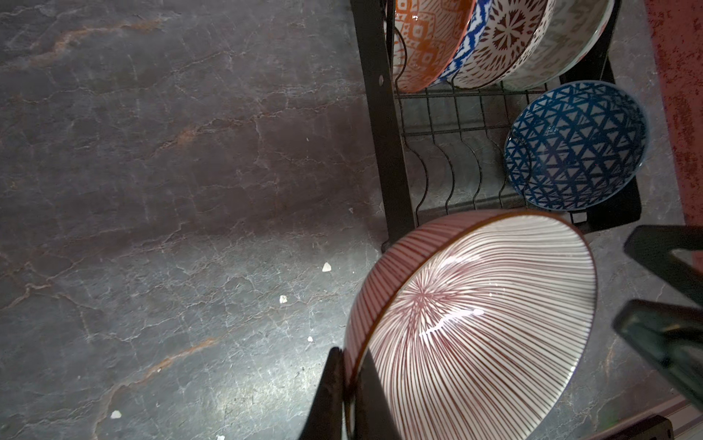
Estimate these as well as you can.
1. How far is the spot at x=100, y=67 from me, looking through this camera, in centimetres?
20.9 cm.
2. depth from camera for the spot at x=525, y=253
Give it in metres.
0.112 m.
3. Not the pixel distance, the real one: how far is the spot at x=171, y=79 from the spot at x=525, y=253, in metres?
0.295 m.
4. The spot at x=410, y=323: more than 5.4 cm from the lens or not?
Yes.
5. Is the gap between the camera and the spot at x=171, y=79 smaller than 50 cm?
Yes.
